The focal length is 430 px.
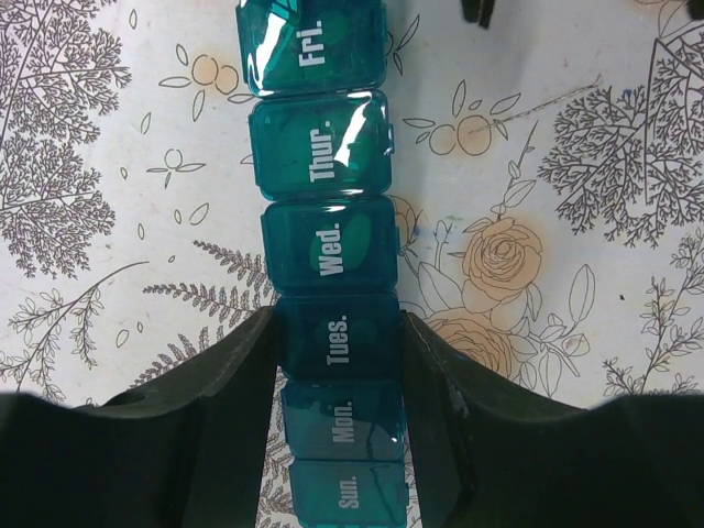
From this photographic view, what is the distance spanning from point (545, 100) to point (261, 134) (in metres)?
0.089

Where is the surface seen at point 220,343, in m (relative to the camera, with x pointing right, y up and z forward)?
(-0.031, -0.019, 0.108)

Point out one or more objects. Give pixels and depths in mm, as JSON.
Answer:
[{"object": "teal pill-organizer strip", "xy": [331, 165], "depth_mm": 122}]

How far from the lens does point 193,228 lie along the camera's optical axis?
0.506 feet

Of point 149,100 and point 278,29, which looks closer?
point 278,29

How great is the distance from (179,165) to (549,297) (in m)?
0.136

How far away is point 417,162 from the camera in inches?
5.62

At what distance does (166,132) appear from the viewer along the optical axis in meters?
0.148

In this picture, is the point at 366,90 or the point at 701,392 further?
the point at 701,392

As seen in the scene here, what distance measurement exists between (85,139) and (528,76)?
151mm

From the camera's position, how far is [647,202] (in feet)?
0.457

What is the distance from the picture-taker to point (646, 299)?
146mm

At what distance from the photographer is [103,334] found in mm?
167

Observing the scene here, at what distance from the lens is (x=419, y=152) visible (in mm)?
142

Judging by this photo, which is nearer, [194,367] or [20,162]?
[194,367]

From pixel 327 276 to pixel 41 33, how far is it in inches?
5.03

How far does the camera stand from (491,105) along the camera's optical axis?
0.137 metres

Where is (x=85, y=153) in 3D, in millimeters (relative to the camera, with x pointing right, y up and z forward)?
(-92, 41, 152)
